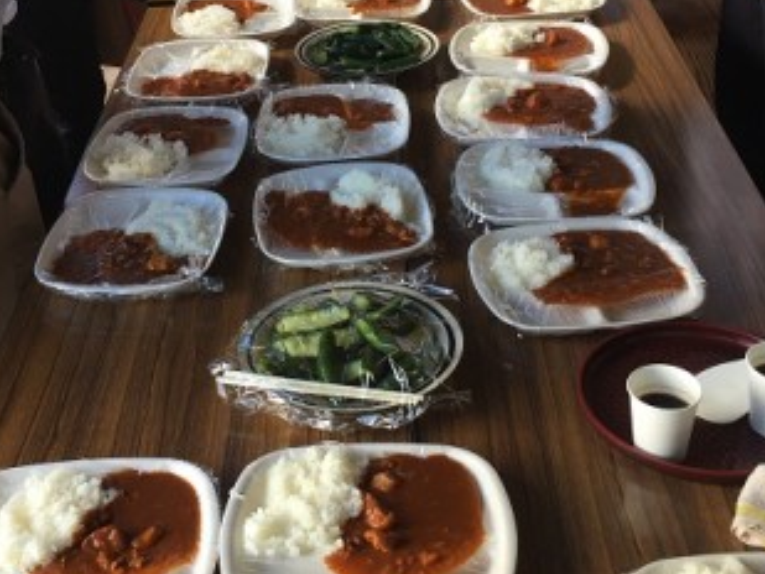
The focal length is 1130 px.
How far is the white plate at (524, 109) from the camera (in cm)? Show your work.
Opposite edges: (434, 108), (613, 108)
True span ~ 33.5 cm
Span in pixels = 613 - 434 = 179 px
Depth = focal length * true span / span in pixels = 1130 * 33.5 / 179 = 211.5 cm
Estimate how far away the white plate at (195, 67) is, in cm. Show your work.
Opposite edges: (125, 73), (268, 70)
True span ~ 31.1 cm
Span in pixels = sqrt((268 - 125)**2 + (73 - 70)**2) = 143 px
Depth = focal length * true span / span in pixels = 1130 * 31.1 / 143 = 245.8 cm
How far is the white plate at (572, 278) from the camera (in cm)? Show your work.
Opposite edges: (473, 288), (696, 264)
True span ~ 31.5 cm
Span in pixels = sqrt((696 - 473)**2 + (288 - 264)**2) = 224 px
Depth = focal length * true span / span in pixels = 1130 * 31.5 / 224 = 158.9 cm
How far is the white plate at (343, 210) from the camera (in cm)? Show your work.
Opposite edges: (252, 222), (433, 212)
True span ~ 29.8 cm
Span in pixels = sqrt((433 - 252)**2 + (222 - 212)**2) = 181 px
Depth = focal length * true span / span in pixels = 1130 * 29.8 / 181 = 186.0 cm
